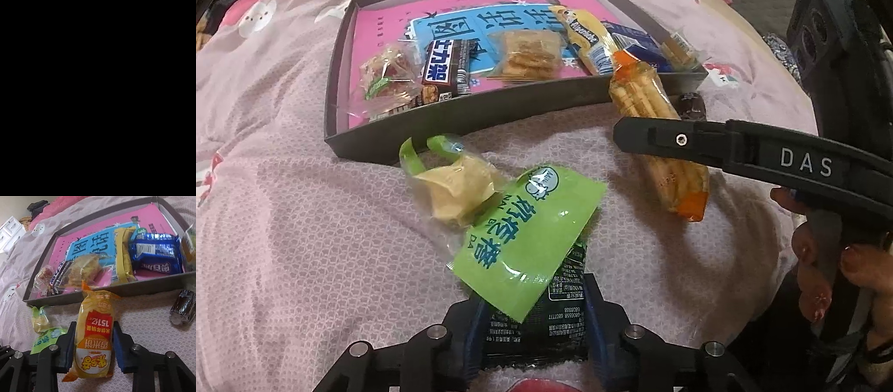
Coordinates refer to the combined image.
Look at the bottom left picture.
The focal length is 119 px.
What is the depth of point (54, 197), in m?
2.088
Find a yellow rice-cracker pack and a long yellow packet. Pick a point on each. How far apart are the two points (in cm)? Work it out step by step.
Yellow rice-cracker pack: pixel (94, 336), depth ≈ 9.5 cm
Long yellow packet: pixel (123, 259), depth ≈ 13.2 cm
Gap in the image plane ≈ 8.3 cm
Depth gap = 13.2 − 9.5 = 3.7 cm
Distance = √(gap in the image plane² + depth gap²) = √(8.3² + 3.7²) = 9.1 cm
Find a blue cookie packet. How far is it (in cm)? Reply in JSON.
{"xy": [156, 253], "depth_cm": 11.6}
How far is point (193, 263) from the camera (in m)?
0.087
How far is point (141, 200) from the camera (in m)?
0.194
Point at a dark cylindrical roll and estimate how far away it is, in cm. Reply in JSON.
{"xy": [184, 309], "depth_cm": 8.5}
